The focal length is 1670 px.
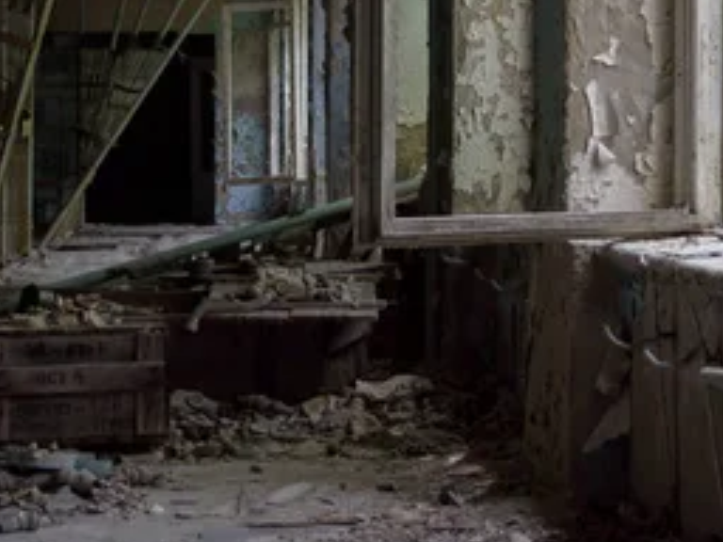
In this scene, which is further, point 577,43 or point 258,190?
point 258,190

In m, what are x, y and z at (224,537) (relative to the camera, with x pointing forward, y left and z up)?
(4.37, 0.36, -0.69)

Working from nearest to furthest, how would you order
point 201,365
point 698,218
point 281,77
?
point 698,218 → point 201,365 → point 281,77

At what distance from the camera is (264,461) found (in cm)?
546

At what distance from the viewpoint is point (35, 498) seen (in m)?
4.70

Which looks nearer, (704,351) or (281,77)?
(704,351)

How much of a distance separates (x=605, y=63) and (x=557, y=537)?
1283 mm

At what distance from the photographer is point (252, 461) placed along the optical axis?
547 centimetres

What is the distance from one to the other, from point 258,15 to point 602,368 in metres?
14.9

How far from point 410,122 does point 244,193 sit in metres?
11.2

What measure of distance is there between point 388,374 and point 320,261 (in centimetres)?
241

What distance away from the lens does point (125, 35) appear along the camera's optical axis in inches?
754

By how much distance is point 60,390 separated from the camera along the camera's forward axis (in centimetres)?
531

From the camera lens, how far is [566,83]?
4589 millimetres

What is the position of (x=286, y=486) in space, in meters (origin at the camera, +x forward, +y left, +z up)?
(4.97, 0.22, -0.64)

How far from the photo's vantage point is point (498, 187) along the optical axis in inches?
218

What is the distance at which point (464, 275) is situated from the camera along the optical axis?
6.37 meters

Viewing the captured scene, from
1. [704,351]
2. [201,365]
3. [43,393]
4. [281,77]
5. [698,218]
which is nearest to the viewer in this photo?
[704,351]

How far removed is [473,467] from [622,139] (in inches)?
46.1

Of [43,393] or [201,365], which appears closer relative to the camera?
[43,393]

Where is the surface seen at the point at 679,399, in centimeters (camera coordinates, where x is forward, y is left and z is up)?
(383, -70, -28)

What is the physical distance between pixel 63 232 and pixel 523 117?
33.2ft

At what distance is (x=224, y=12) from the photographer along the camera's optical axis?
17.0 meters
